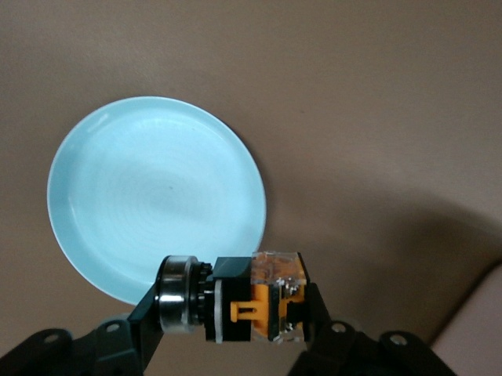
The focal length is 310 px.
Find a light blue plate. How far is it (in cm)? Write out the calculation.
Position in the image: (154, 180)
Edges: (54, 232), (248, 151)
Size in the image = sqrt((248 - 54)^2 + (232 - 151)^2) = 210 px
Physical size ≈ 18.2 cm
Depth = focal length * physical size / size in the image = 310 * 18.2 / 210 = 26.9 cm
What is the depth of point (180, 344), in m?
0.30
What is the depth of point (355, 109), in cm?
26.0
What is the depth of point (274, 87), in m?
0.26
